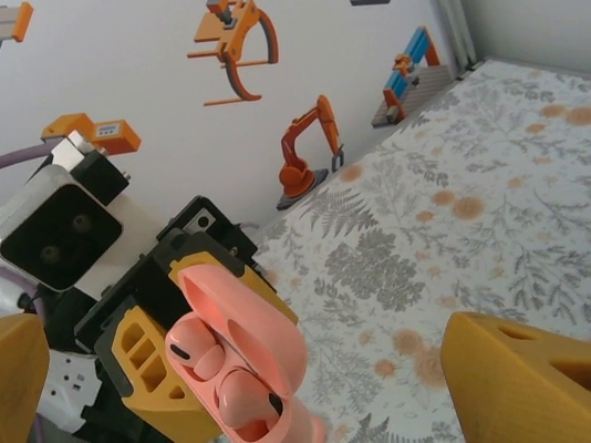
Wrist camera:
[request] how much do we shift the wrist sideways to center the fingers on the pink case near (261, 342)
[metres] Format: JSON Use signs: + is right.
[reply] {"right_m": 0.005}
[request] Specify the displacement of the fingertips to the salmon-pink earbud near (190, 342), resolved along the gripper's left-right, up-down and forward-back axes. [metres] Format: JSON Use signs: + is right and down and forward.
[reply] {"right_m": -0.018, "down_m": 0.044, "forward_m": 0.039}
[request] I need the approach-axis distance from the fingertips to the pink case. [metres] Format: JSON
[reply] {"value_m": 0.021}
